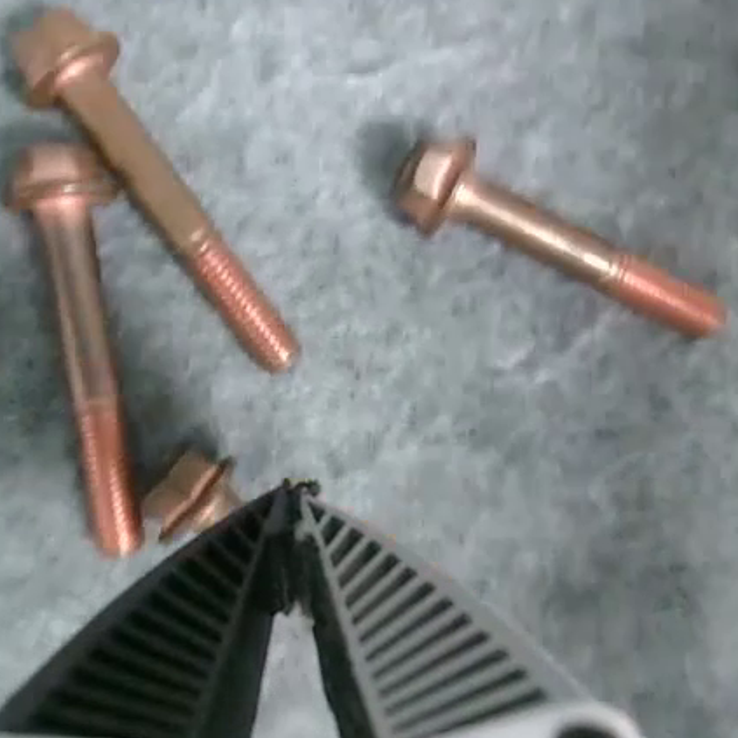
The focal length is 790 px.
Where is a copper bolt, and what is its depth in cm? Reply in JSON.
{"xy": [438, 189], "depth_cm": 14.8}
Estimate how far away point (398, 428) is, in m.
0.160
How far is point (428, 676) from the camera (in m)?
0.087
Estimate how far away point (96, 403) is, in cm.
14.4
